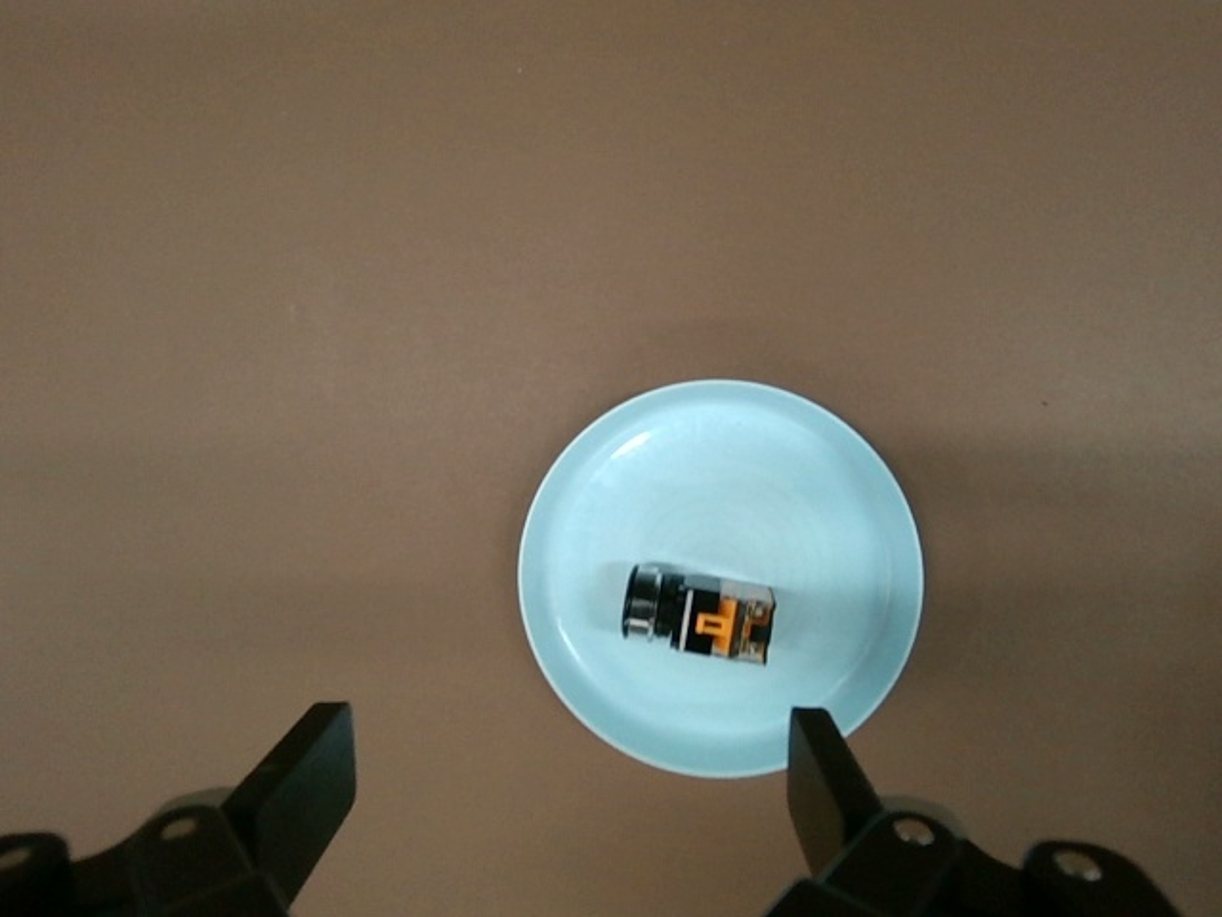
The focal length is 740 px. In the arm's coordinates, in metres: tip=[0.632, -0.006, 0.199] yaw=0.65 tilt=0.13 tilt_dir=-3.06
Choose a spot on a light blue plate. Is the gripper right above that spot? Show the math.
Light blue plate: at (722, 478)
Going straight down, the gripper lands at: (636, 597)
Gap right in the picture ≈ 0.040 m
Gap up in the picture ≈ 0.053 m
Picture right, in the arm's axes = (cos(yaw), sin(yaw)) = (cos(0.65), sin(0.65)) = (0.796, 0.605)
Picture up, in the arm's axes = (-sin(yaw), cos(yaw)) = (-0.605, 0.796)
Move = gap right × picture right + gap up × picture up = 0.040 × (0.796, 0.605) + 0.053 × (-0.605, 0.796) = (0.000, 0.066) m
Goal = tip + move = (0.632, -0.006) + (0.000, 0.066) = (0.632, 0.060) m
Distance to move = √(0.000² + 0.066²) = 0.066 m
Lined up (within 0.02 m)? 0.066 ≥ 0.02, so no
